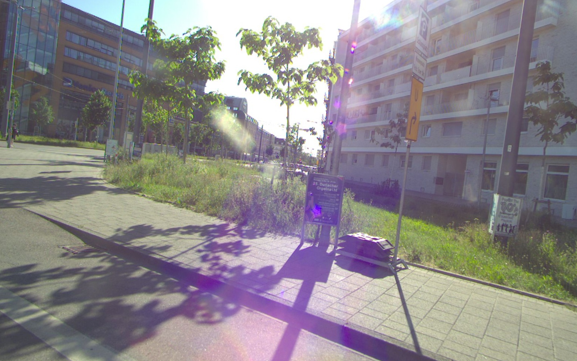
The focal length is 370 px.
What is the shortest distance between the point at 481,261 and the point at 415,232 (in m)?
2.69

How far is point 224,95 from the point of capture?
15190 millimetres

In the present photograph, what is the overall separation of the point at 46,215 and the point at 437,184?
32.7 m

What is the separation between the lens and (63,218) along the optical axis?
7040 millimetres

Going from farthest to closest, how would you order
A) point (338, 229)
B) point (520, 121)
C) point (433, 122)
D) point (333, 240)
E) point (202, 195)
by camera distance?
point (433, 122)
point (202, 195)
point (520, 121)
point (333, 240)
point (338, 229)

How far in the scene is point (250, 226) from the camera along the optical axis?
25.0 feet

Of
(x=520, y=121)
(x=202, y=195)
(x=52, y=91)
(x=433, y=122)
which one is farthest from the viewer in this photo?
(x=52, y=91)

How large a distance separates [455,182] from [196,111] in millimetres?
26240

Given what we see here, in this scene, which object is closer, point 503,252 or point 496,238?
point 503,252

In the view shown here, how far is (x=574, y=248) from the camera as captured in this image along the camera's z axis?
293 inches

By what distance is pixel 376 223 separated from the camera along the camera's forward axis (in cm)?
980

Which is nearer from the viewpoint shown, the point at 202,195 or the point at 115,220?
the point at 115,220

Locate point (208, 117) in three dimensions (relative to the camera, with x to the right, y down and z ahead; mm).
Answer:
(-8563, -6584, 40421)

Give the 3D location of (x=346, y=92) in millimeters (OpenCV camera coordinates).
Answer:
(1044, -1529, 6523)

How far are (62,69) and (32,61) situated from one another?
6.74 metres

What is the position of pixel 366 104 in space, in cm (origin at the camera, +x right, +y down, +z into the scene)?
(986, -918, 4576)

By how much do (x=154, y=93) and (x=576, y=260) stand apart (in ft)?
45.8

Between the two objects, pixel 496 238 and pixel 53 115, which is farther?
pixel 53 115

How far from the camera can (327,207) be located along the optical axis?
261 inches

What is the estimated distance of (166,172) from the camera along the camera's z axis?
14475 millimetres

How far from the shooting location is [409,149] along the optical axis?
122 ft

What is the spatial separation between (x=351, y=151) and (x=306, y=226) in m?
43.5

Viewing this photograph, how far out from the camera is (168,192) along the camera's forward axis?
10723mm
